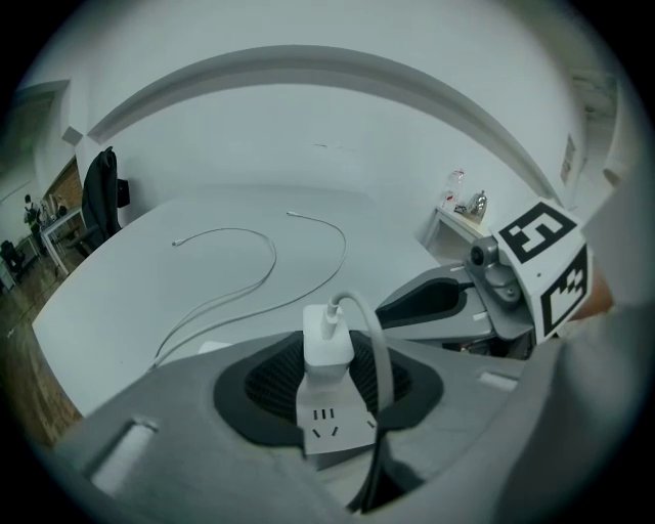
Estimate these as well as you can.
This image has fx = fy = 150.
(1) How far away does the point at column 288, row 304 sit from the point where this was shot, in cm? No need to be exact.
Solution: 20 cm
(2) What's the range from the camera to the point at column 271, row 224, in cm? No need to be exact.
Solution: 40 cm
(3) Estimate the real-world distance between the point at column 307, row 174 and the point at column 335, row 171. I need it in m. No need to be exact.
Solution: 0.17 m
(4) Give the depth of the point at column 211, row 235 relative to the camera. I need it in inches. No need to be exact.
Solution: 13 in
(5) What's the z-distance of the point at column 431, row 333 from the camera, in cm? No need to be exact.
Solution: 11 cm
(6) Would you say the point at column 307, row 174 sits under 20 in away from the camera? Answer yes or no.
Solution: No
